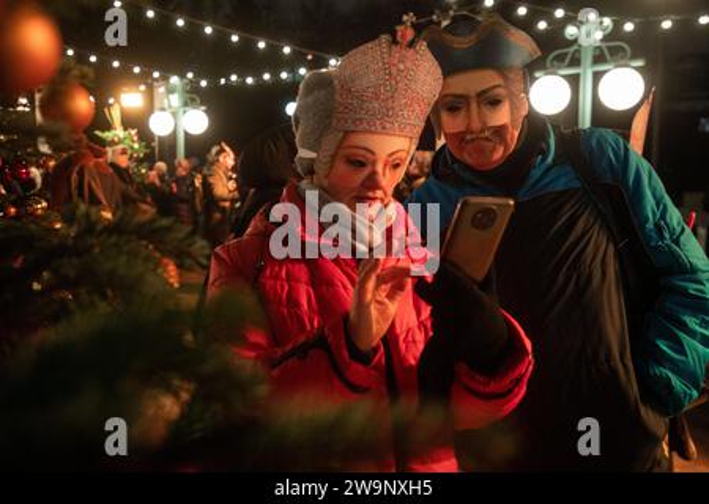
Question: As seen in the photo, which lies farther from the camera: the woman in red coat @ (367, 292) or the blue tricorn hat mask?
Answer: blue tricorn hat mask

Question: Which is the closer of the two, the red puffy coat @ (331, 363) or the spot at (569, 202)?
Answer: red puffy coat @ (331, 363)

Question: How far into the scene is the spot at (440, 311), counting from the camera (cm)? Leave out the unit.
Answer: 190

